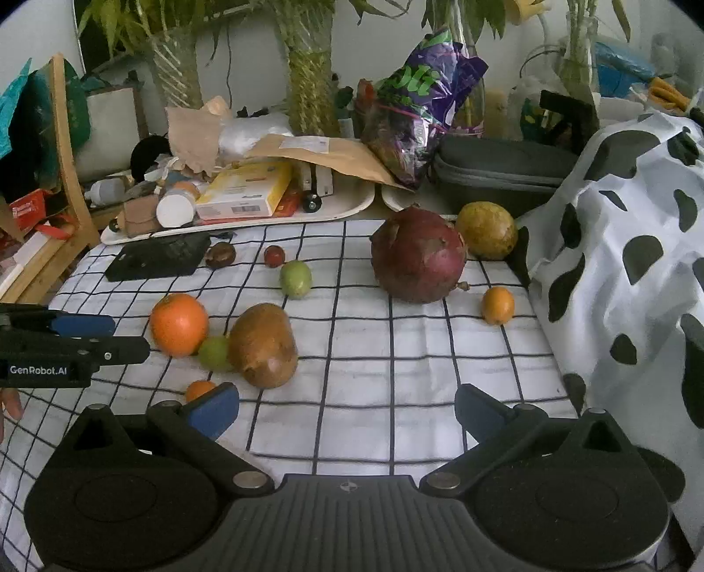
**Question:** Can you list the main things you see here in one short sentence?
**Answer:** Several fruits on a checked cloth, a cluttered tray, plants in glass vases, a purple snack bag, a dark case, spotted fabric and black grippers.

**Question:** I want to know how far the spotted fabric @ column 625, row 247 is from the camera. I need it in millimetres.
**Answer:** ~195 mm.

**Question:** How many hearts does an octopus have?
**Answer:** Three hearts

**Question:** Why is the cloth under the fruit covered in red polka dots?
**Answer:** It isn't; that cloth is white with a grid of dark lines.

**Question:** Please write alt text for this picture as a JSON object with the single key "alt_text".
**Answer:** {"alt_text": "Assorted fruit spread over a grid-patterned cloth, with black gripper jaws in the foreground and a cluttered tray and plants behind"}

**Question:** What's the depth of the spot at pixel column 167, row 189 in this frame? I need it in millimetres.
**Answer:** ~377 mm.

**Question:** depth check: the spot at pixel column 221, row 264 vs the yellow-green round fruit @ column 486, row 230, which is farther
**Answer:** The spot at pixel column 221, row 264.

